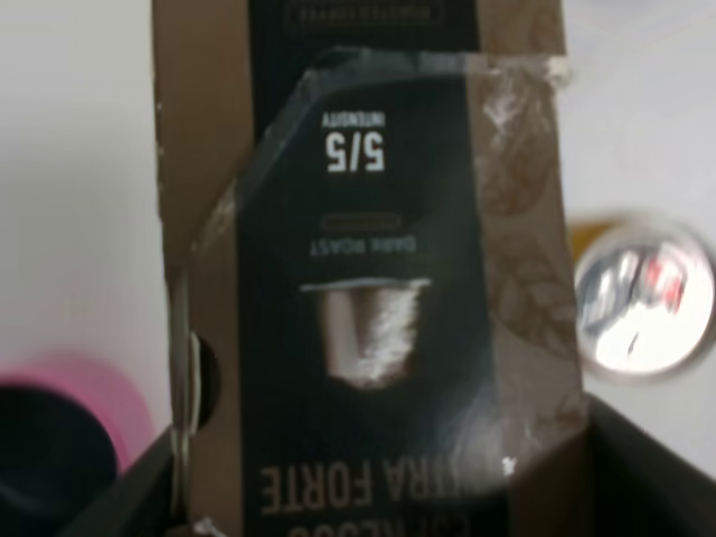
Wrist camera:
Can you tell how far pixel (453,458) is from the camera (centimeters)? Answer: roughly 8.4 centimeters
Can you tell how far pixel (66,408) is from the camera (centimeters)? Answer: roughly 28.4 centimeters
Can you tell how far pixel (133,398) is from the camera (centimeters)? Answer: roughly 31.7 centimeters
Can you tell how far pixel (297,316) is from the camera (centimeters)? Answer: roughly 8.5 centimeters
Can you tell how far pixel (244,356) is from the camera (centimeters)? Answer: roughly 8.4 centimeters
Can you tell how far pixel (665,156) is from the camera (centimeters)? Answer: roughly 32.8 centimeters
